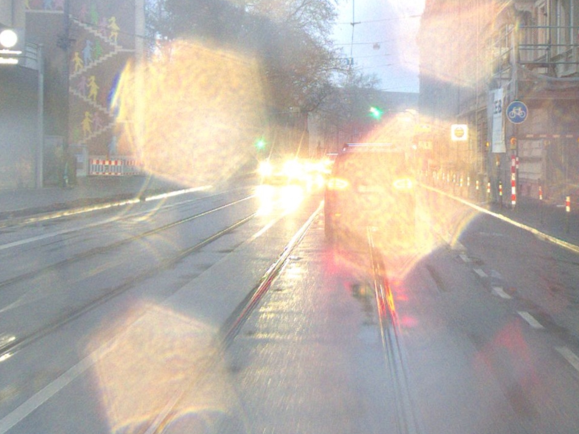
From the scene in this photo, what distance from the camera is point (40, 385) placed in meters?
6.89

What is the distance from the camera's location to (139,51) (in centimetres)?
6225

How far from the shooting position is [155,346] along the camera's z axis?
819 cm

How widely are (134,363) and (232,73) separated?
178 ft

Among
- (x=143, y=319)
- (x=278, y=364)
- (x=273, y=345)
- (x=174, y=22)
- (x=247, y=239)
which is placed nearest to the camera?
(x=278, y=364)

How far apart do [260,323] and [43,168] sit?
109 ft

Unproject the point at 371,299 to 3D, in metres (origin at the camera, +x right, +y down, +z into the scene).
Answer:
(1.56, 1.50, 18.85)

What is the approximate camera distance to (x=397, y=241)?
61.5ft

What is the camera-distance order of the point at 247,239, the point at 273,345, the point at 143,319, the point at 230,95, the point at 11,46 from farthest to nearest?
the point at 230,95 → the point at 11,46 → the point at 247,239 → the point at 143,319 → the point at 273,345

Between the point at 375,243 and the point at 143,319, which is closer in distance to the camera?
the point at 143,319

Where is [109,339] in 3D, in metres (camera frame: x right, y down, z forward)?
(-1.50, 0.98, 8.54)

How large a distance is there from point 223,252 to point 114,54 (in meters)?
48.2

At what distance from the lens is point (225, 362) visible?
7571mm

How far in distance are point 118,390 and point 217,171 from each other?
54630mm

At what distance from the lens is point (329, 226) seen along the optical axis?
18.9 meters

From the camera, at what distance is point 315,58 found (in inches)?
1750

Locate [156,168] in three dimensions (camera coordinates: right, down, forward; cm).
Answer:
(-983, -345, 7421)

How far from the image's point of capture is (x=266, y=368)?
733 cm

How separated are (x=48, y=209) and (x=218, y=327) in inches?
781

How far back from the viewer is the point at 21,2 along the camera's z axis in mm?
61162

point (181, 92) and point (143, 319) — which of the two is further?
point (181, 92)

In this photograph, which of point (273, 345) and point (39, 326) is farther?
point (39, 326)

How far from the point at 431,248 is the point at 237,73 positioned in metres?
44.3
